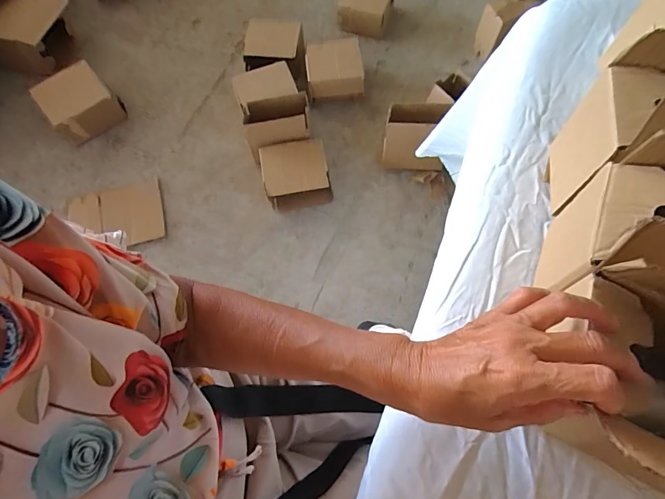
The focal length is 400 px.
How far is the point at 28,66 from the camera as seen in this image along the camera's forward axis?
138.3 centimetres

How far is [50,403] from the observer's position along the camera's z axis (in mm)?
199

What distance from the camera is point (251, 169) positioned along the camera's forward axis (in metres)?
1.27

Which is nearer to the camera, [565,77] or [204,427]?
[204,427]

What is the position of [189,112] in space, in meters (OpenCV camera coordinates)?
(-0.471, -0.452, 1.301)

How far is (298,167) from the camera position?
109.8 cm

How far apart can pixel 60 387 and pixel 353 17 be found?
1.37 meters

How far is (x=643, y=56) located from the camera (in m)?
0.33

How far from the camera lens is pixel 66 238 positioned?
23.5 cm

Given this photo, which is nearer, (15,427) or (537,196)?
(15,427)

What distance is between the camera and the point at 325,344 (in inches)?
11.43

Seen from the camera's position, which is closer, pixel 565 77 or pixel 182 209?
pixel 565 77

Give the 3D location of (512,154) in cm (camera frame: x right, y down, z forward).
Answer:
(21.0, -11.1, 46.2)

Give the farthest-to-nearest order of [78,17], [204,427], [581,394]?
[78,17]
[204,427]
[581,394]

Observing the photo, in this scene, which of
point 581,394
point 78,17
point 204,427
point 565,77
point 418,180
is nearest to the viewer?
point 581,394

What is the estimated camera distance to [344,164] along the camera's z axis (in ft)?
3.97

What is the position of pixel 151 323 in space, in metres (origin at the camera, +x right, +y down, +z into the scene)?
(-0.130, 0.053, 0.284)

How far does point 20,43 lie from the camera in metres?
1.35

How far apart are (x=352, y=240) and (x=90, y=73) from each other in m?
1.00

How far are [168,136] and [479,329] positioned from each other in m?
1.31

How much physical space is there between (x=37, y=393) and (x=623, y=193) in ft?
1.28

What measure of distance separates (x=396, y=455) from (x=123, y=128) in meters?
1.31

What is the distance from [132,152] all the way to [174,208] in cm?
27.1
